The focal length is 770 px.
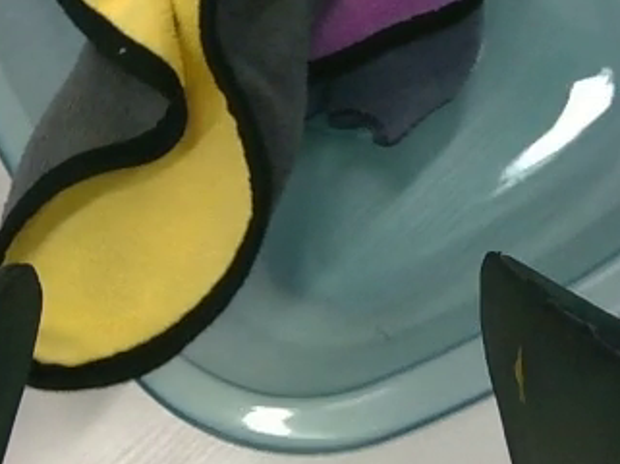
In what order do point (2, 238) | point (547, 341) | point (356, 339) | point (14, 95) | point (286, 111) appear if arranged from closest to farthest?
point (547, 341), point (286, 111), point (2, 238), point (14, 95), point (356, 339)

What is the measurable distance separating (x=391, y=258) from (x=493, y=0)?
4.37 inches

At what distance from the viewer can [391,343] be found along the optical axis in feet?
0.983

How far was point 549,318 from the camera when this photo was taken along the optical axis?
0.113 m

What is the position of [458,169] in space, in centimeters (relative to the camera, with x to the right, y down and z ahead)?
(5.8, -2.5, 30.1)

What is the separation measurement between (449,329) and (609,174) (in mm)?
85

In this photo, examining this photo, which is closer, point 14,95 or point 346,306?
point 14,95

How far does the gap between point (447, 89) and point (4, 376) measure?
6.47 inches

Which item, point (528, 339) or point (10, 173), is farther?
point (10, 173)

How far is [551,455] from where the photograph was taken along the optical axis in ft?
0.377

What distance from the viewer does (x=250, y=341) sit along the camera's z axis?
0.306 metres

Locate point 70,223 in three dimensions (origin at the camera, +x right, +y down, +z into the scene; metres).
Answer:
(-0.075, -0.003, 0.236)

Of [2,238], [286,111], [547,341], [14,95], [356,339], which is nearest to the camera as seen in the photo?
[547,341]

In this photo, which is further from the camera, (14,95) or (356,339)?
(356,339)

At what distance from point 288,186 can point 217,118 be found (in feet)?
0.241

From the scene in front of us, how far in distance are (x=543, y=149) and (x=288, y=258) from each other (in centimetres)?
10.8

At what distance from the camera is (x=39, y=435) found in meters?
0.314

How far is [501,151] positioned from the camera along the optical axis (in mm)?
299

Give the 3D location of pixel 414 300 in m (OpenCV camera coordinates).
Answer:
(0.040, 0.026, 0.300)

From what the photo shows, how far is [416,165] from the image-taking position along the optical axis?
303mm

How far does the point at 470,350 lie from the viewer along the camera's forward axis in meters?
0.223

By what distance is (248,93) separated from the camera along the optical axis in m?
0.191

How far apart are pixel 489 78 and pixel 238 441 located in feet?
0.558
